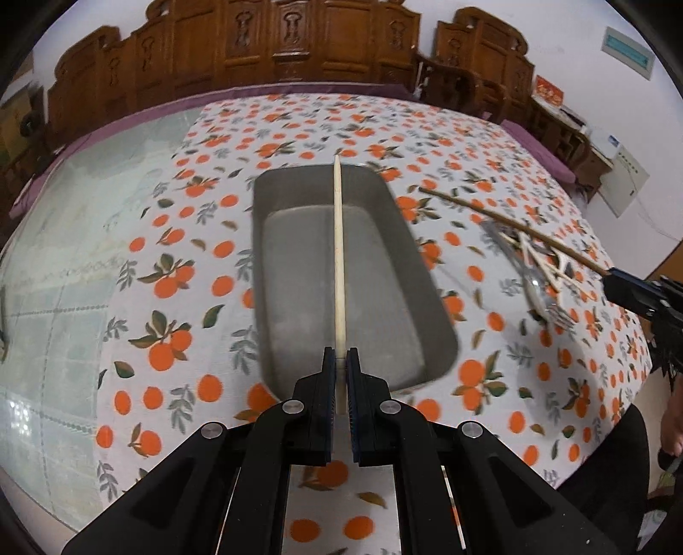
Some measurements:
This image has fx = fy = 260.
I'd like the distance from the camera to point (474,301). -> 23.7 centimeters
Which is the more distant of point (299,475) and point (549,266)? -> Point (549,266)
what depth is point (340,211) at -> 17.6 centimeters
